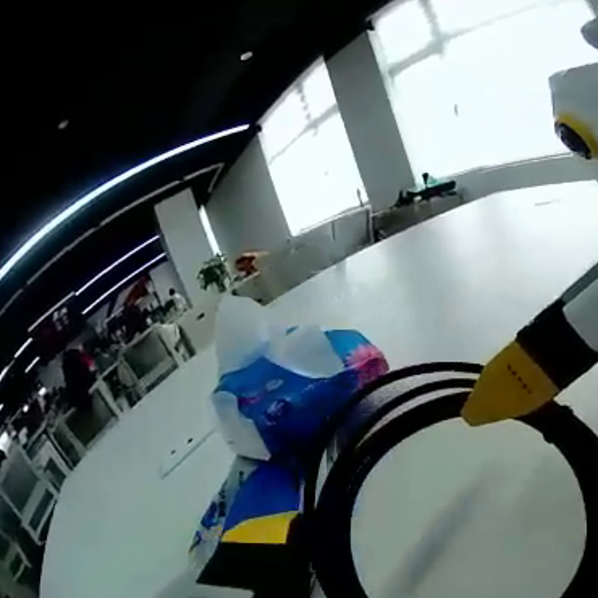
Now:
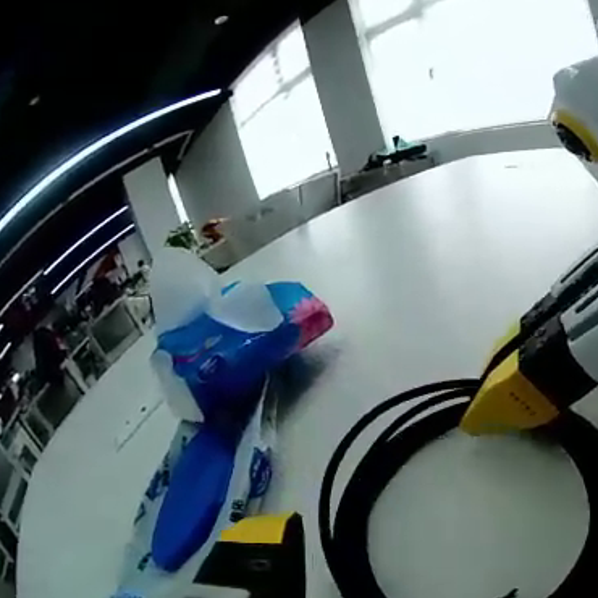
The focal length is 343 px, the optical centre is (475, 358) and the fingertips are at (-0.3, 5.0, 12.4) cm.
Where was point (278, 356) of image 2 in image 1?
[339, 401]
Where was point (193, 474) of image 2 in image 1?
[254, 508]
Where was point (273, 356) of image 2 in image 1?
[335, 401]
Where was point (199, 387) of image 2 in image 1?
[267, 428]
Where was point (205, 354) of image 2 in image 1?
[268, 396]
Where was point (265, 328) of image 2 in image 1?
[327, 374]
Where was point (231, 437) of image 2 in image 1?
[296, 476]
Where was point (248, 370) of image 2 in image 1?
[312, 414]
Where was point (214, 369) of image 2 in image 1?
[280, 412]
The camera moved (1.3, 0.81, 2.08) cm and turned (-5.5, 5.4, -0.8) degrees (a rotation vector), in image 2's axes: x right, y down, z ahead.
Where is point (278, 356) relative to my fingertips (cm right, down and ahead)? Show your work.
In image 1: (339, 401)
Lens distortion: too large to triangulate
Estimated depth ≈ 21.0 cm
Right of the camera ≈ -13.7 cm
Down from the camera ≈ -0.1 cm
Offset = (right, down, depth) − fingertips = (-13.7, -0.1, 21.0) − (-0.3, 5.0, 12.4) = (-13.4, -5.1, 8.6) cm
Is that point where the fingertips would close? no
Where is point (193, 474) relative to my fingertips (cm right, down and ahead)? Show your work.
In image 1: (254, 508)
Lens distortion: too large to triangulate
Estimated depth ≈ 15.6 cm
Right of the camera ≈ -18.4 cm
Down from the camera ≈ 7.6 cm
Offset = (right, down, depth) − fingertips = (-18.4, 7.6, 15.6) − (-0.3, 5.0, 12.4) = (-18.1, 2.6, 3.2) cm
Is that point where the fingertips would close? no
